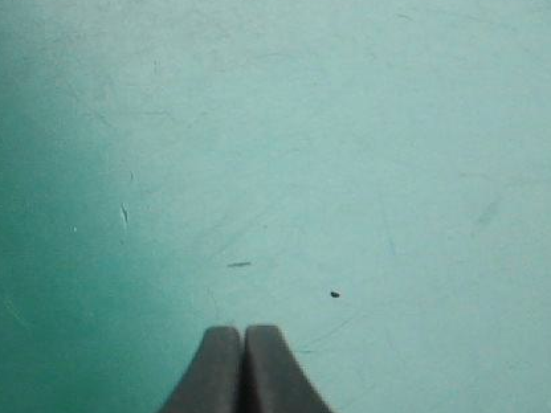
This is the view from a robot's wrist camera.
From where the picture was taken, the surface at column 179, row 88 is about 270 mm away.
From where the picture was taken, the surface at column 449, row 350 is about 234 mm away.
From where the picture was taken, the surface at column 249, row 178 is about 256 mm away.
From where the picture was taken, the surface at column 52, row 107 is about 266 mm away.
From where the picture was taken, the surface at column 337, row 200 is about 253 mm away.
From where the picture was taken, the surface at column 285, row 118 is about 265 mm away.
